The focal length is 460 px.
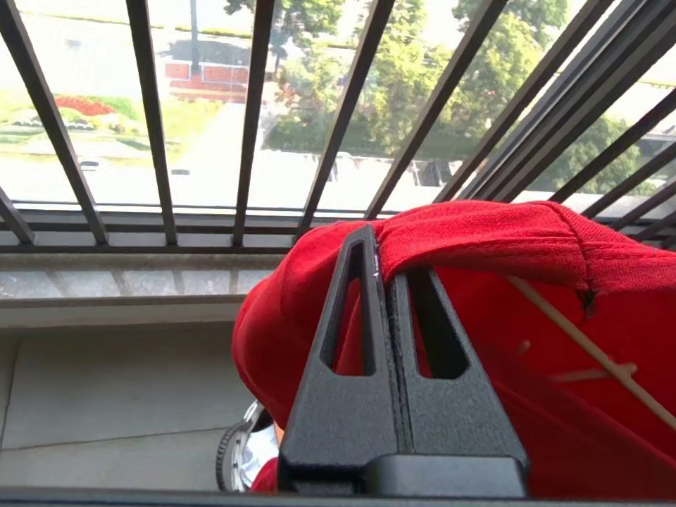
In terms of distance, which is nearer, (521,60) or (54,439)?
(521,60)

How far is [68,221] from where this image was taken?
90.5 cm

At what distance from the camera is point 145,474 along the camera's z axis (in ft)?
3.474

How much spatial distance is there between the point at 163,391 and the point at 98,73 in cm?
79.1

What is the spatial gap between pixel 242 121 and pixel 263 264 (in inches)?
15.43

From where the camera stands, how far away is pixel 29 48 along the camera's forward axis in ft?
1.844

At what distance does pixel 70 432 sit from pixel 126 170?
0.660m

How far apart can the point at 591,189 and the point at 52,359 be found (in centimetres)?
130.8

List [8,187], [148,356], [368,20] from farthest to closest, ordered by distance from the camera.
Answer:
1. [148,356]
2. [8,187]
3. [368,20]

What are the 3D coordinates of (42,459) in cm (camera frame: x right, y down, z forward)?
(-66.8, 46.5, 102.1)

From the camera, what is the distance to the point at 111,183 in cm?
84.1

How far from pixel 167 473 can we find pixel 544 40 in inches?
45.57

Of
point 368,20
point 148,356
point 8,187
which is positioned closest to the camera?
point 368,20

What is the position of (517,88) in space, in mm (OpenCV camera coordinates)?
(283, -260, 727)

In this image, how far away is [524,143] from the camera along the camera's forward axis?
89.8cm

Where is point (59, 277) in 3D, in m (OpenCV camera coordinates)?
(-0.565, 0.050, 0.925)

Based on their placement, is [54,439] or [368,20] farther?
[54,439]

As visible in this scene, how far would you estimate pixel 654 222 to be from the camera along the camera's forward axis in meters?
1.172

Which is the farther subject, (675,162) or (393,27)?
(675,162)

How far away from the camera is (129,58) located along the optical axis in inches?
23.58

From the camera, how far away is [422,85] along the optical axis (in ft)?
2.290

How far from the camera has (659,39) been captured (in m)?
0.652

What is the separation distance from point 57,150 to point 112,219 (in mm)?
237
